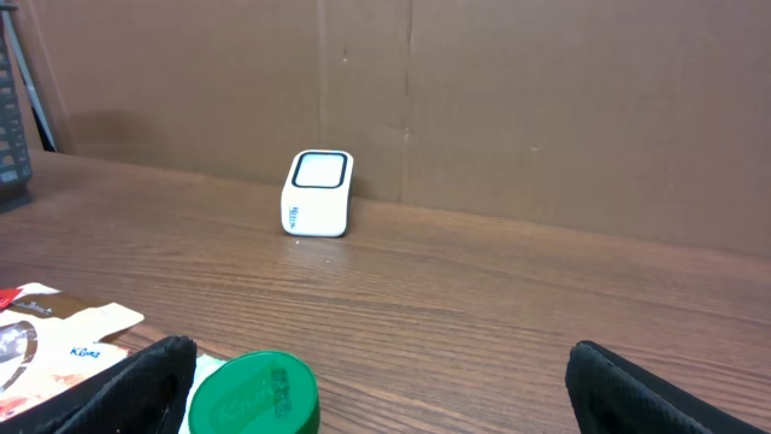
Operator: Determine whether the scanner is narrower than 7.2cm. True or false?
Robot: false
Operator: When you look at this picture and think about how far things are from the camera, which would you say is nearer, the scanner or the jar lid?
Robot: jar lid
